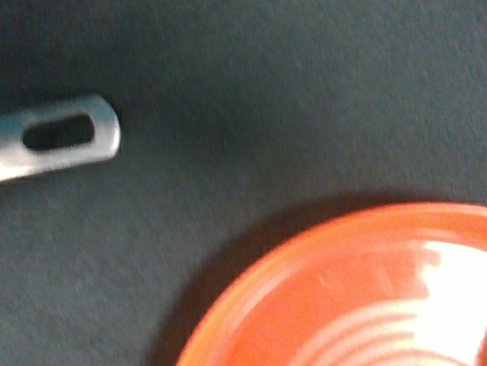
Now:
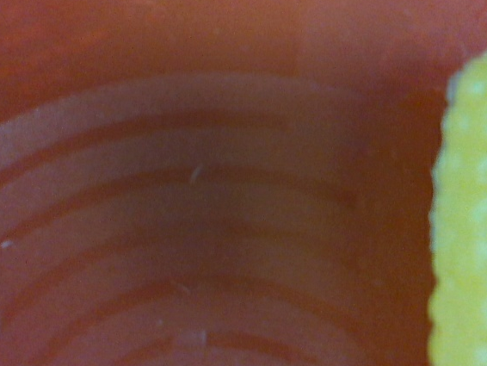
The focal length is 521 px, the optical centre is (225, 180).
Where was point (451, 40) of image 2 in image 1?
out of view
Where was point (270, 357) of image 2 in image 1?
out of view
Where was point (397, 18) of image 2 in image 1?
out of view
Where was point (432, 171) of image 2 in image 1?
out of view
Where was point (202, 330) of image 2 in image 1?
out of view
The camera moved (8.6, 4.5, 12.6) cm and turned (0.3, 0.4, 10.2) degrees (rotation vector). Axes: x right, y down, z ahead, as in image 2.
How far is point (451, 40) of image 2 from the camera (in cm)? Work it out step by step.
Match in image 1: out of view, so can't triangulate
Depth by eye: about 6.5 cm
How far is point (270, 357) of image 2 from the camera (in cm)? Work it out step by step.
Match in image 1: out of view, so can't triangulate
Depth by eye: about 6.5 cm
